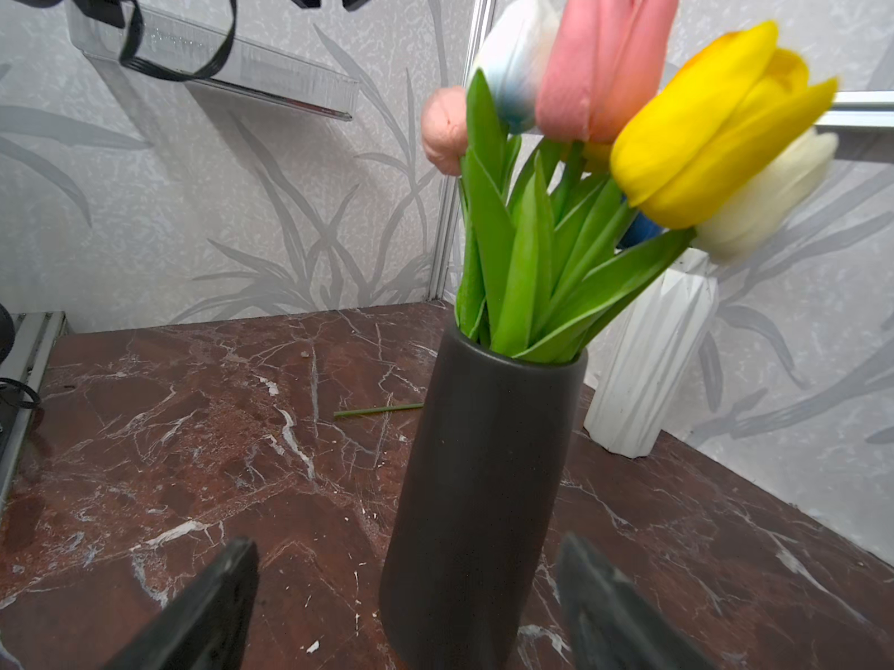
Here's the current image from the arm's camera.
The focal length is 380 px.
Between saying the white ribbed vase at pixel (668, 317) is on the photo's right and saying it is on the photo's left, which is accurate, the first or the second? the first
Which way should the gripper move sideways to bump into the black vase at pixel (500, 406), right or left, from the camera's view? right
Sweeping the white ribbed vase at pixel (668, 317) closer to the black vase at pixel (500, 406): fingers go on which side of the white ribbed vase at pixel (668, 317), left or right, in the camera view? right
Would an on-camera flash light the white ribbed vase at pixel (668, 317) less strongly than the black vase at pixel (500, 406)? yes
